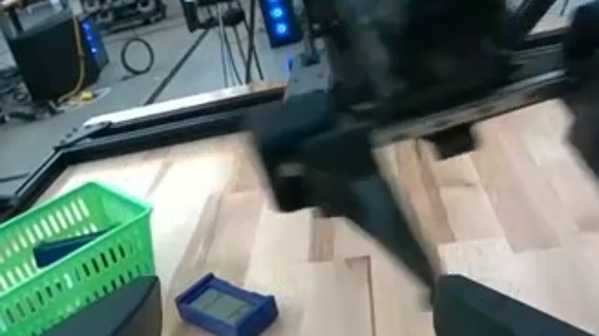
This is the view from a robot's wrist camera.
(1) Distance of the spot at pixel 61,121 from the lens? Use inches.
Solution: Approx. 158.2 inches
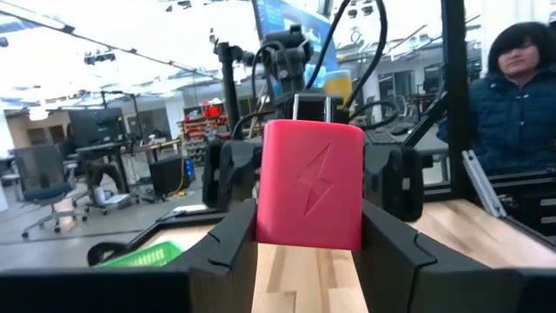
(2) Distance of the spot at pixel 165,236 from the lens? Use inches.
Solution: Approx. 25.6 inches
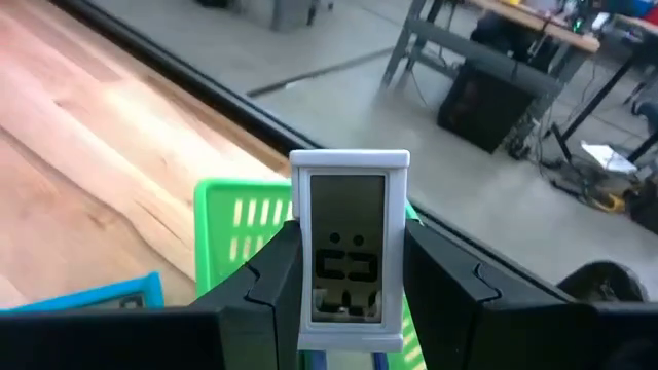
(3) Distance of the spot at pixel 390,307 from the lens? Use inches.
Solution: Approx. 4.1 inches
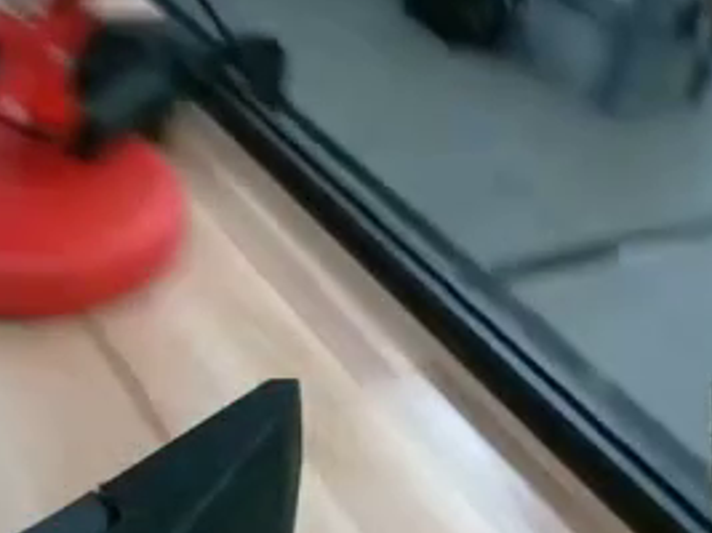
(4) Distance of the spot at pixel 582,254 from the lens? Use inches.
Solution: Approx. 87.2 inches
